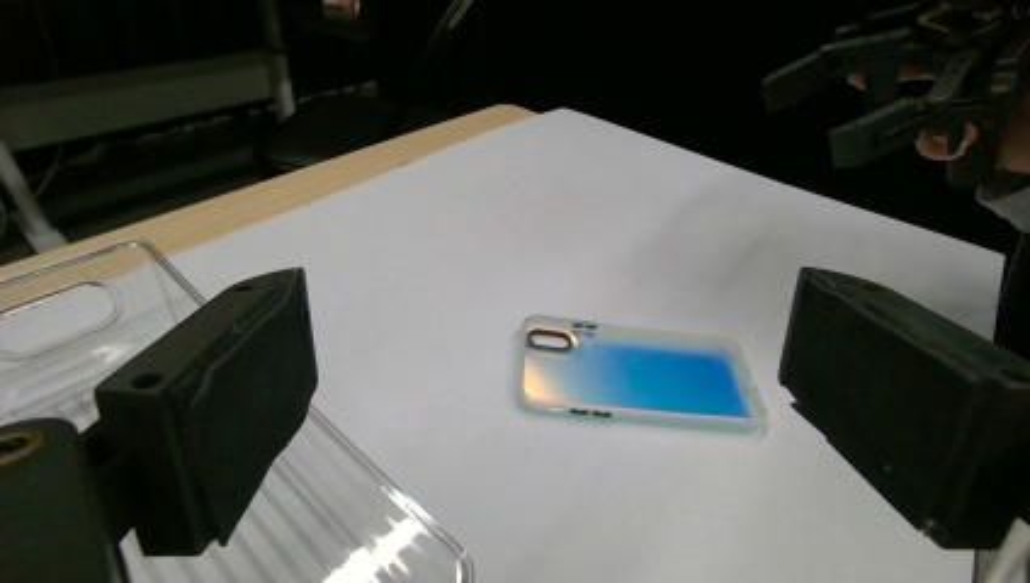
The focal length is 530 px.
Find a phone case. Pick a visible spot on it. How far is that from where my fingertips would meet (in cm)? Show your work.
Where the fingertips would meet: pixel (560, 300), depth ≈ 11.2 cm
Phone case: pixel (606, 370), depth ≈ 33.5 cm
Forward = object depth - fingertip depth = 33.5 - 11.2 = 22.3 cm
Right of the fingertips ≈ 4.9 cm
Down from the fingertips ≈ 4.8 cm
Straight-line distance = sqrt(forward^2 + right^2 + down^2) = sqrt(22.3^2 + 4.9^2 + 4.8^2) = 23.3 cm
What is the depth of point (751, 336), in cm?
37.3
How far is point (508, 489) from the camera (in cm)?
26.5
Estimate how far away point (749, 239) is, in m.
0.480
